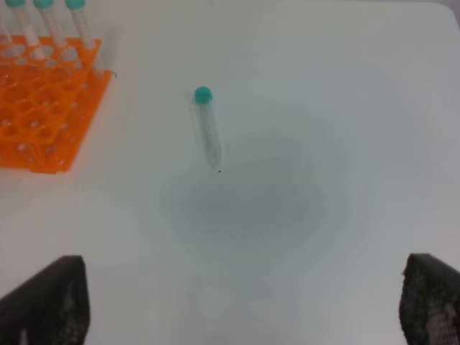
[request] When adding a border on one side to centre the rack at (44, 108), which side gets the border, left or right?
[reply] Left.
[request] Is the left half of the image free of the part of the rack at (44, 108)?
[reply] No.
